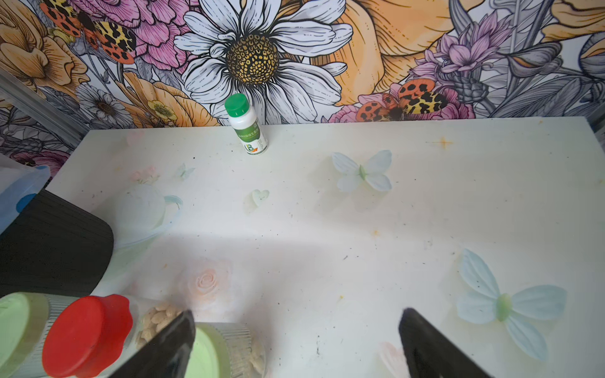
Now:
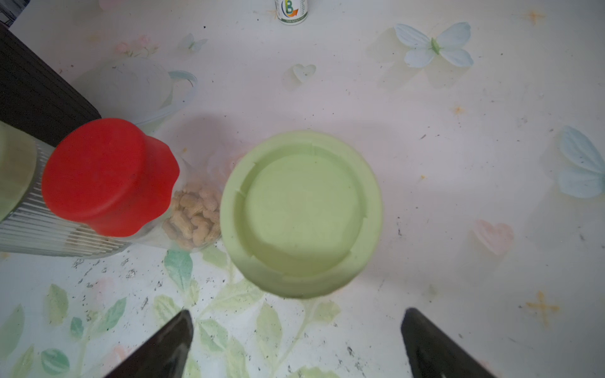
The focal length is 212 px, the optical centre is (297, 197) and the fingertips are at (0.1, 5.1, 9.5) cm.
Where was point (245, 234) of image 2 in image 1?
out of view
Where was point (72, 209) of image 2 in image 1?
[57, 370]
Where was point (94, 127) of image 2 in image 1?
[78, 305]
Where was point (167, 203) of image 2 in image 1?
[121, 349]
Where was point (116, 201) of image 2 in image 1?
[80, 364]
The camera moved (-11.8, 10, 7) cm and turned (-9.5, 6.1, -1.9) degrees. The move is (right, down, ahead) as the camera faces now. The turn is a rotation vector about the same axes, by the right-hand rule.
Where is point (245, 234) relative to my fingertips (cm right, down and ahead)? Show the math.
In image 1: out of view, so can't triangulate
Depth by eye: about 10.4 cm
Right of the camera = (x - centre x) * depth / focal length = (245 - 297) * 10.4 / 212 = -2.6 cm
Down from the camera = (y - centre y) * depth / focal length = (234 - 197) * 10.4 / 212 = 1.8 cm
From the fingertips = (right, down, depth) - fingertips = (-2.6, 1.8, 10.4) - (0.1, 5.1, 9.5) = (-2.7, -3.3, 0.9) cm
Between the fingers? no
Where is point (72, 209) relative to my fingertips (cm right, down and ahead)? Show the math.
In image 1: (57, 370)
Lens distortion: small, but non-square pixels can throw off triangulation
Depth by eye: about 11.9 cm
Right of the camera = (x - centre x) * depth / focal length = (72 - 297) * 11.9 / 212 = -12.6 cm
Down from the camera = (y - centre y) * depth / focal length = (209 - 197) * 11.9 / 212 = 0.7 cm
From the fingertips = (right, down, depth) - fingertips = (-12.6, 0.7, 11.9) - (0.1, 5.1, 9.5) = (-12.7, -4.4, 2.4) cm
Between the fingers? no
